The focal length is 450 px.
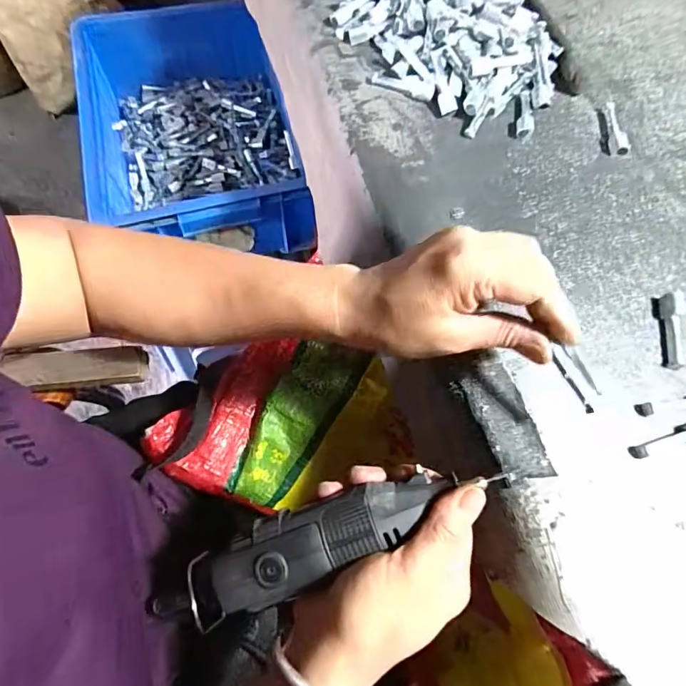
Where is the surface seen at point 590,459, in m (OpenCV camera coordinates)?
(0.157, 0.074, 0.285)

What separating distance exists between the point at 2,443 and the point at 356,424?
0.925 feet

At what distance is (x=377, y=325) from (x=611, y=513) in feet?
0.595

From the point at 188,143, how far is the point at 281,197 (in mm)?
232

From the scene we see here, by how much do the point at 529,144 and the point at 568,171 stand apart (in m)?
0.043

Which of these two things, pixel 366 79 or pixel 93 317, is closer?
pixel 93 317

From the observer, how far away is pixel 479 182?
14.89 inches

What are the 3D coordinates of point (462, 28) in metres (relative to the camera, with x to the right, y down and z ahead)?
(0.110, -0.290, 0.415)

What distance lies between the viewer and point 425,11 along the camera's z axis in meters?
0.425

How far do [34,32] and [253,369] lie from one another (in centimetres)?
150.7

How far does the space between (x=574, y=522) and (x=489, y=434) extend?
6.8cm

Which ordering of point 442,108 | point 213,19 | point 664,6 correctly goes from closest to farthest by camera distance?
point 442,108
point 664,6
point 213,19

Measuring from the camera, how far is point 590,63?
464 millimetres

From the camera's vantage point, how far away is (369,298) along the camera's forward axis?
26.3cm

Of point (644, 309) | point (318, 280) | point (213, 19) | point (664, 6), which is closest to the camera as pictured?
point (318, 280)

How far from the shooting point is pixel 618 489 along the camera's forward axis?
0.278 metres

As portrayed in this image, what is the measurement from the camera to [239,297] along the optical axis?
0.282 meters

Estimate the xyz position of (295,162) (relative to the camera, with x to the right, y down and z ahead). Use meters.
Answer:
(-0.076, -0.288, 0.720)

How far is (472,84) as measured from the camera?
0.410 meters

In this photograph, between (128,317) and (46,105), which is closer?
(128,317)

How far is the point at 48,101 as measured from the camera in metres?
1.448

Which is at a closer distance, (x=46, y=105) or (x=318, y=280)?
(x=318, y=280)

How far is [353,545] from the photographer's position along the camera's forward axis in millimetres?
246
